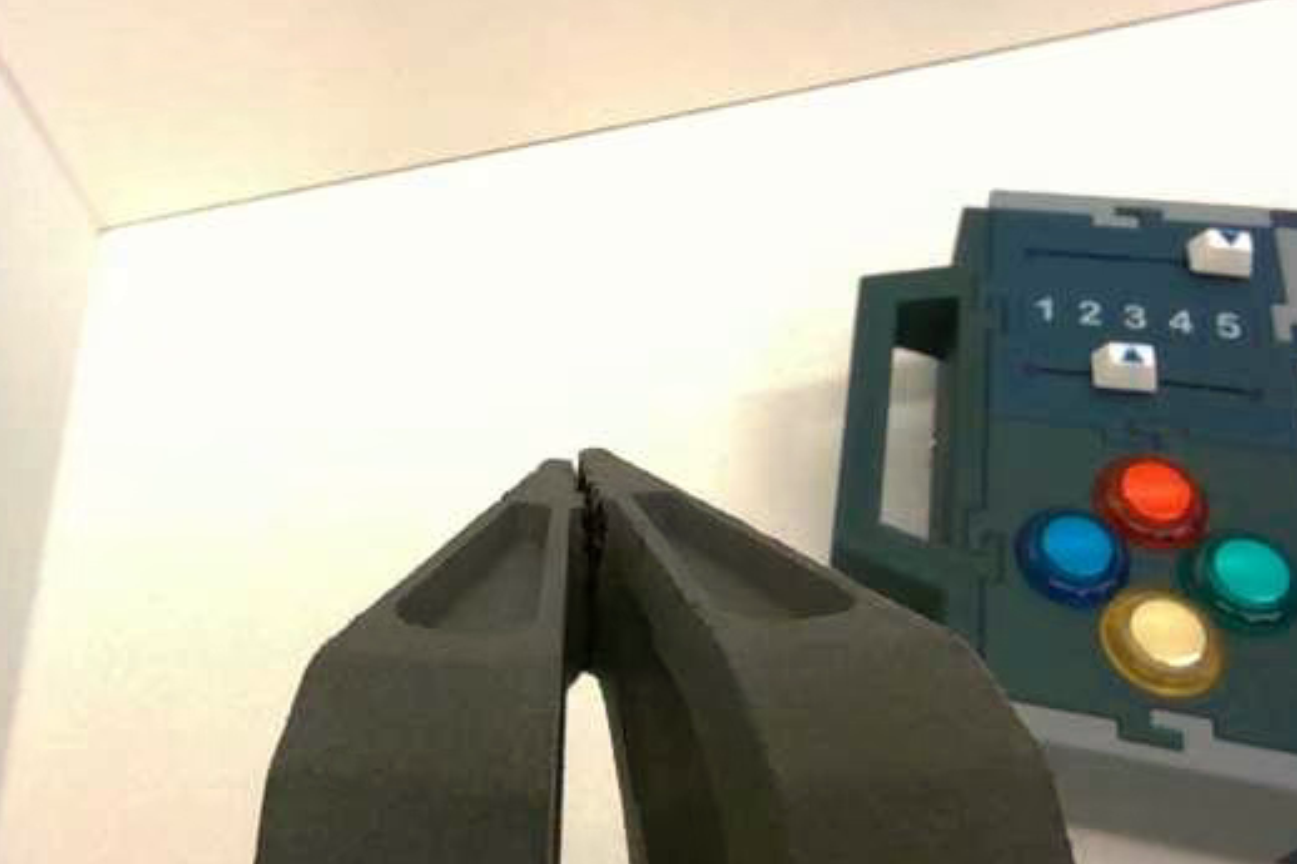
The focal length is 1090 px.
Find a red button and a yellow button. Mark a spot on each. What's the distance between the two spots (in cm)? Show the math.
Red button: pixel (1145, 497), depth ≈ 34.0 cm
Yellow button: pixel (1153, 627), depth ≈ 31.7 cm
Difference across the image ≈ 3.6 cm
Depth difference = 34.0 − 31.7 = 2.3 cm
Total distance = √(difference across the image² + depth difference²) = √(3.6² + 2.3²) = 4.3 cm
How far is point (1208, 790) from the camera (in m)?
0.306
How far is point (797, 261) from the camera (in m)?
0.543
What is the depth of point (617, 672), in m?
0.120
